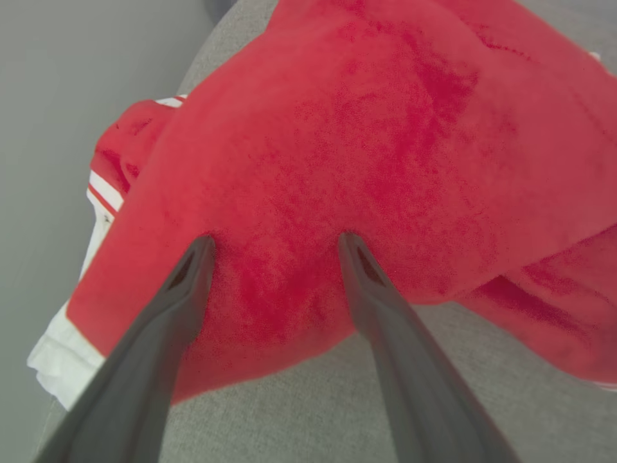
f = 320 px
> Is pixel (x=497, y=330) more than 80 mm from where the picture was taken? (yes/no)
yes
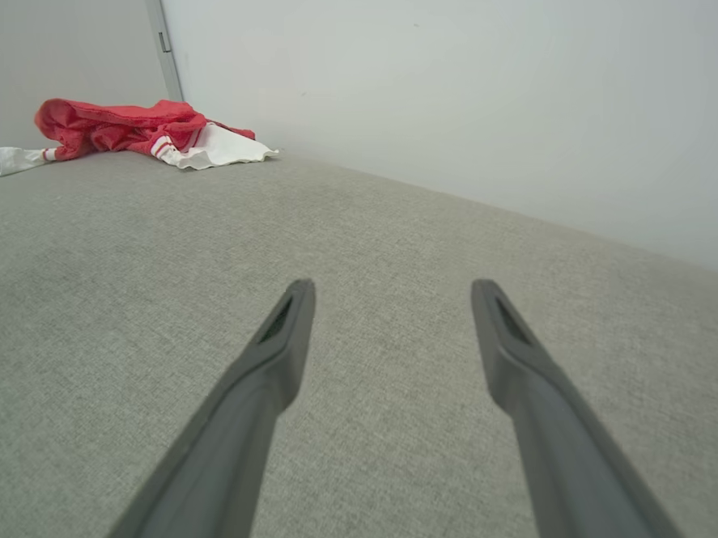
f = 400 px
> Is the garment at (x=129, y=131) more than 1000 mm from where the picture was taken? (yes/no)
no
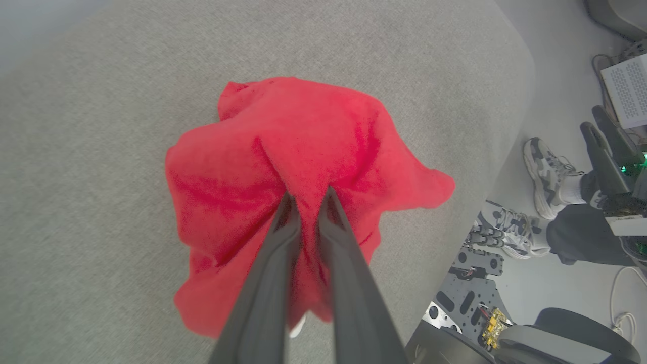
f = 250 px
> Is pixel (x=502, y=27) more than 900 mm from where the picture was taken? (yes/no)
no
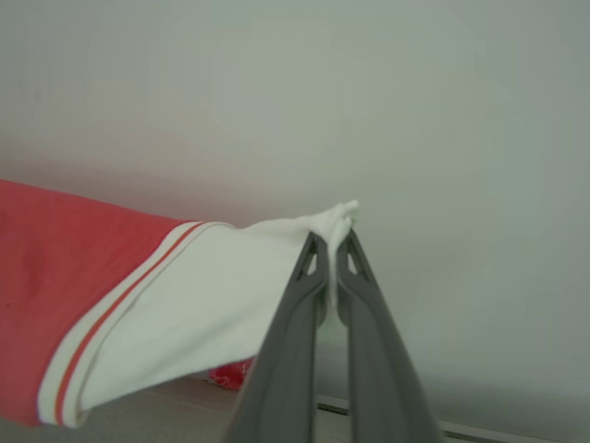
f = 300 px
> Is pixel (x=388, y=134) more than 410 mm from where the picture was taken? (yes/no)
no
